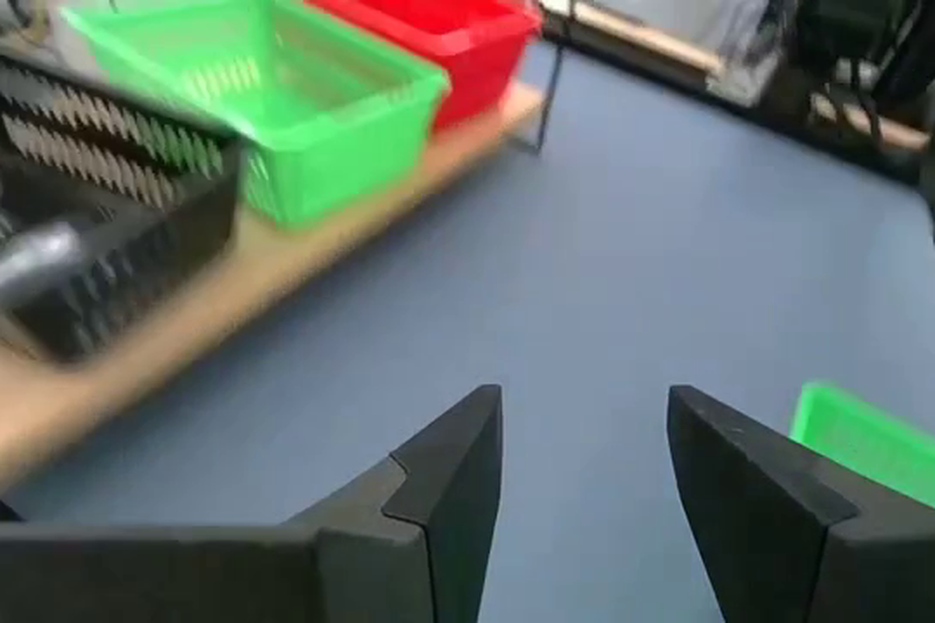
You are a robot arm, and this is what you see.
Input: Would the hand remain short of the red basket seen at (468, 33) following a 10 cm forward move along its axis? True or false?
Output: True
Input: Going 8 cm along the direction the fingers point: short of the black basket seen at (111, 172) still? True or false?
Output: True
Input: Where does the black basket seen at (111, 172) sit, left or right, with respect to the gripper?
Output: left
